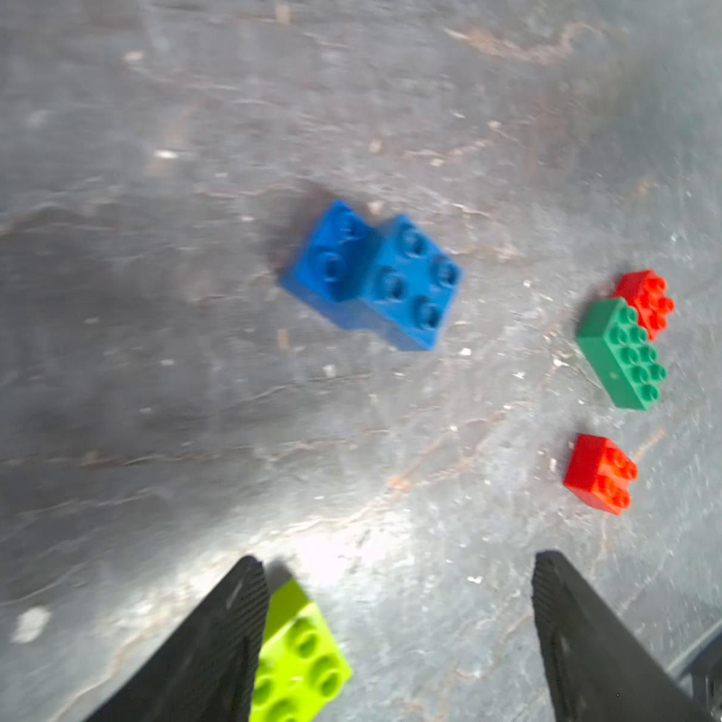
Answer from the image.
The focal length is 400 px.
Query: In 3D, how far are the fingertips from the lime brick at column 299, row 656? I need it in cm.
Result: 5.9 centimetres.
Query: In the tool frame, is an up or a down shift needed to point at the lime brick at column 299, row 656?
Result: Down.
